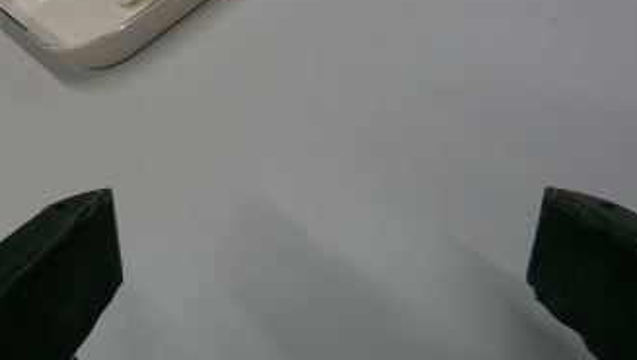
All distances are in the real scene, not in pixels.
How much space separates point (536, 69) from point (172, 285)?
0.14m

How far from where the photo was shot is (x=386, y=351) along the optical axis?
0.356 ft

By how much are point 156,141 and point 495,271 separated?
0.13m

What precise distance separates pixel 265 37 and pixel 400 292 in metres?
0.13

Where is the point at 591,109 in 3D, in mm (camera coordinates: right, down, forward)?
(86, -22, 141)

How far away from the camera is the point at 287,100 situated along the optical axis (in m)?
0.16

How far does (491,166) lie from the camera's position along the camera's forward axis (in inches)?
5.30

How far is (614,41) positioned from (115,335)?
0.630ft

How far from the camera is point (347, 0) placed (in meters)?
0.20

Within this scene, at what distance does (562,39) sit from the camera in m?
0.16

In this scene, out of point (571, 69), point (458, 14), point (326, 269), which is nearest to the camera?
point (326, 269)

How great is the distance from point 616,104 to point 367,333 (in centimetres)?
10.8

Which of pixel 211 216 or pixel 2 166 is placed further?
pixel 2 166

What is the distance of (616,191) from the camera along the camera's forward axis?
12.4 cm

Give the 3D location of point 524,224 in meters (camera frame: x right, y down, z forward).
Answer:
(0.057, 0.012, 0.122)

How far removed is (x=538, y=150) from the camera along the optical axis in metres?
0.14

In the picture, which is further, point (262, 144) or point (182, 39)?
point (182, 39)

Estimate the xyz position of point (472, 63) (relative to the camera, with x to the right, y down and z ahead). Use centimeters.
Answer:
(5.6, -4.3, 16.1)

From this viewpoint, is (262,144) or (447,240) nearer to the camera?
(447,240)

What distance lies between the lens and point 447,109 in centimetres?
15.0

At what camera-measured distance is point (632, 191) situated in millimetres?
124

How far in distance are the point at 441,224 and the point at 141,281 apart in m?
0.09

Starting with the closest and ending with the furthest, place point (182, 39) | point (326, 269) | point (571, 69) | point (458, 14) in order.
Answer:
1. point (326, 269)
2. point (571, 69)
3. point (458, 14)
4. point (182, 39)
